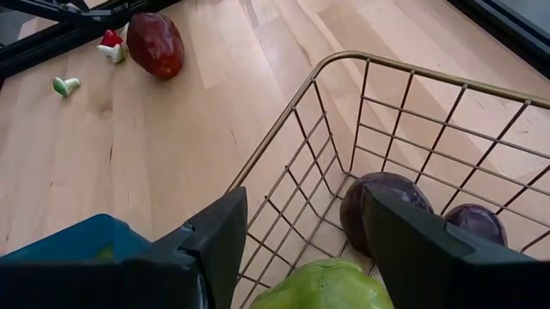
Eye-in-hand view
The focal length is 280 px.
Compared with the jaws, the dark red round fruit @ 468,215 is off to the right.
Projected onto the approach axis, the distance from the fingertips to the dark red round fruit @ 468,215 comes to 6.6 centimeters.
